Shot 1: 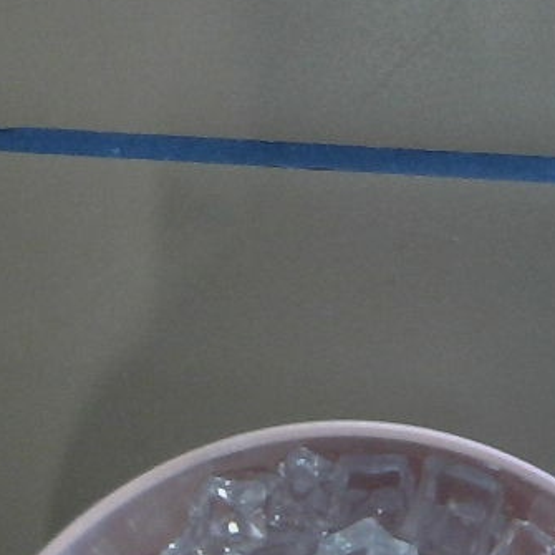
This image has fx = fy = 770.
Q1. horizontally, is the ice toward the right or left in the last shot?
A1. Right.

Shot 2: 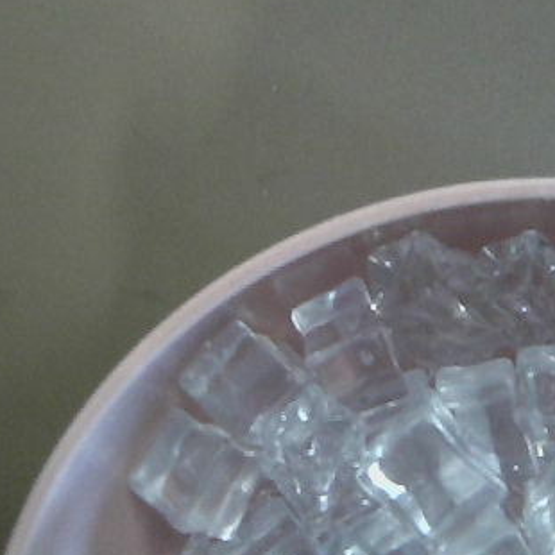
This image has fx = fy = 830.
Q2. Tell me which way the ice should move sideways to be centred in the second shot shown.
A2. Right.

